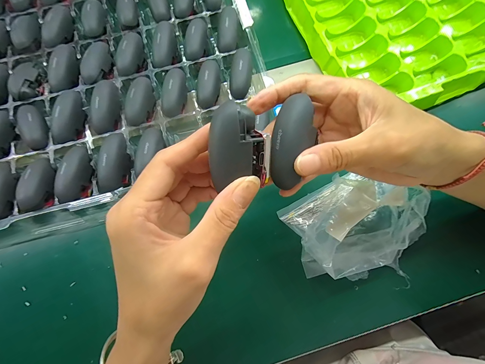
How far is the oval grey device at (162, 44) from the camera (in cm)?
30.5
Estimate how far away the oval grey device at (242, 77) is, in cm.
29.2
